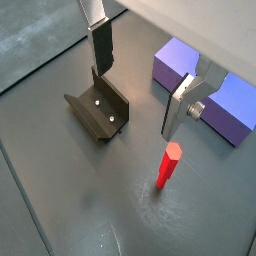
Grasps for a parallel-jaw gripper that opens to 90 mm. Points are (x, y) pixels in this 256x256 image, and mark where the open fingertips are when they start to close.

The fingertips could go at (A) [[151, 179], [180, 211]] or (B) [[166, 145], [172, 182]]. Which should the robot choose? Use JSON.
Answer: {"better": "B", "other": "misses"}

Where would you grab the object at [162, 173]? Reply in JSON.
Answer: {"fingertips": [[156, 153], [181, 172]]}

